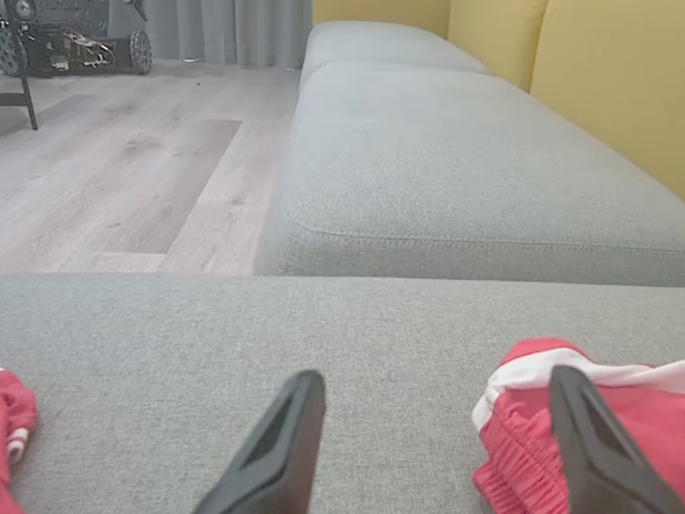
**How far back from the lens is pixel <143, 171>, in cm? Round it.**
180 centimetres.

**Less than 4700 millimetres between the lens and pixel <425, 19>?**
Yep.

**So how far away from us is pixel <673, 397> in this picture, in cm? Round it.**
23 centimetres.

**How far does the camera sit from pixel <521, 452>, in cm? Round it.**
19 centimetres.

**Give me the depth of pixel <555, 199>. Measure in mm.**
659 millimetres.

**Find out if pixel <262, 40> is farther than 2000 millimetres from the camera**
Yep.

